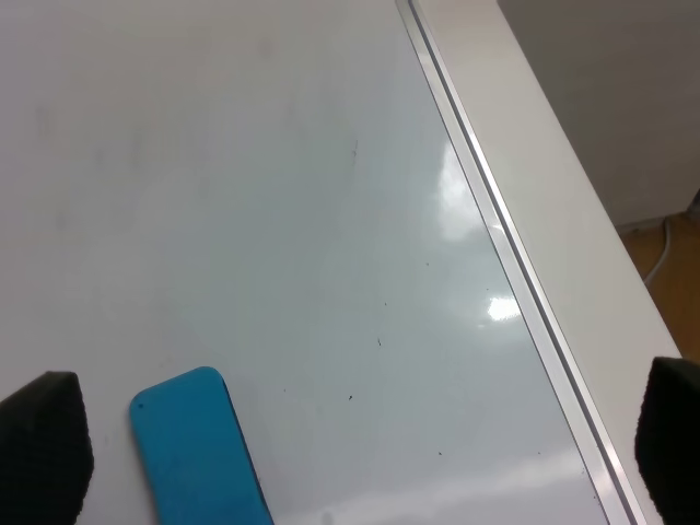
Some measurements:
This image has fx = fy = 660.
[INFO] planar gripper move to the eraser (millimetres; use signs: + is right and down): -81, +143
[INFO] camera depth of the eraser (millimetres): 342
